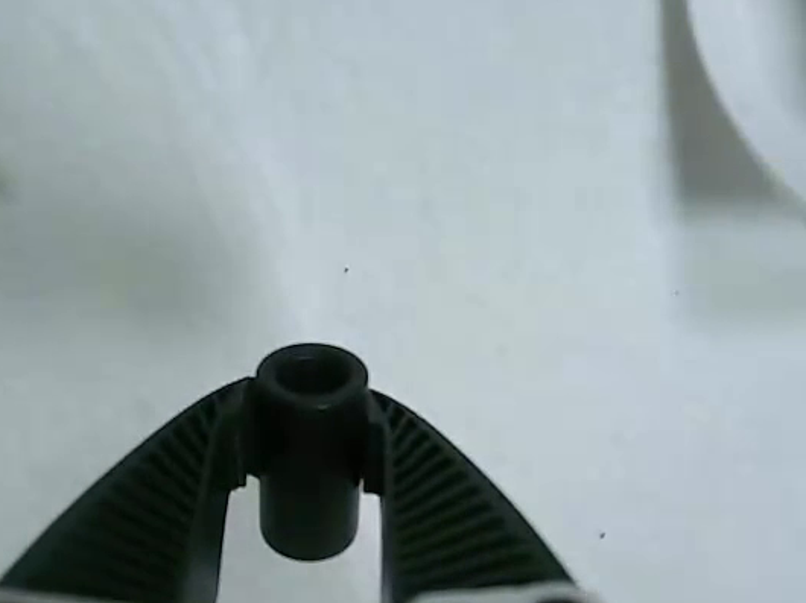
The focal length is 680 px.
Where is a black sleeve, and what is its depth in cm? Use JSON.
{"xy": [312, 453], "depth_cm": 12.5}
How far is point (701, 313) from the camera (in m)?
0.184
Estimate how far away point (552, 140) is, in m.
0.171
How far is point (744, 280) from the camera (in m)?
0.181
